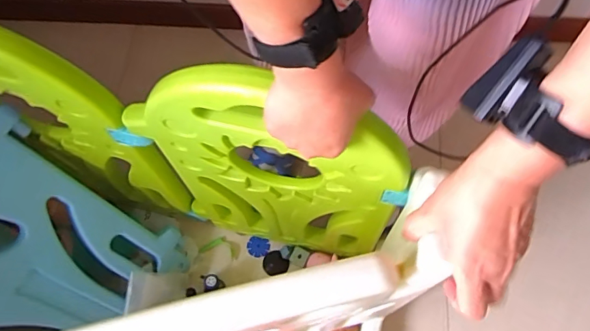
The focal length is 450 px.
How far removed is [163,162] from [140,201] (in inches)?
12.03

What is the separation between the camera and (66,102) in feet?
1.820

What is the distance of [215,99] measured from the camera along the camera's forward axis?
45.9 centimetres

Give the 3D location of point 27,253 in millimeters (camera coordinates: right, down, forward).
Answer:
(-409, 135, 691)

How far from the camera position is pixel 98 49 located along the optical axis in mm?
1155

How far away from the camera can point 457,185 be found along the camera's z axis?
36.3 centimetres

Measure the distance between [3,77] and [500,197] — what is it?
0.538 m

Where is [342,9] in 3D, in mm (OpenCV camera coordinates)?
(39, -126, 365)

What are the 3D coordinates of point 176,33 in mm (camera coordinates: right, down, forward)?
(-329, -365, 1256)

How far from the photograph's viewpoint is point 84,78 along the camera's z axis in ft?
1.745

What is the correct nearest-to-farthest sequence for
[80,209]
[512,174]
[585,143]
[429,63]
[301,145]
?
[585,143]
[512,174]
[301,145]
[429,63]
[80,209]

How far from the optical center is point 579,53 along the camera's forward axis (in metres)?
0.275

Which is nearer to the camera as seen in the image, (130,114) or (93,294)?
(130,114)

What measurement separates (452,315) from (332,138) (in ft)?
2.133

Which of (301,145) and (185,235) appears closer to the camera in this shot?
(301,145)

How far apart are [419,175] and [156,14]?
3.335ft

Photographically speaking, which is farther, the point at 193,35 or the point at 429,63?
the point at 193,35

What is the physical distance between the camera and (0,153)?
0.656 metres

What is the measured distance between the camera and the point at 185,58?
4.111ft

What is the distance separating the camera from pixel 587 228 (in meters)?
0.992

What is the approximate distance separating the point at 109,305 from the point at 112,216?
0.157 meters

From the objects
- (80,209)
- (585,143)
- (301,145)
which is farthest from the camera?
(80,209)

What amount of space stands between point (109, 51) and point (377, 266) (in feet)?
3.357
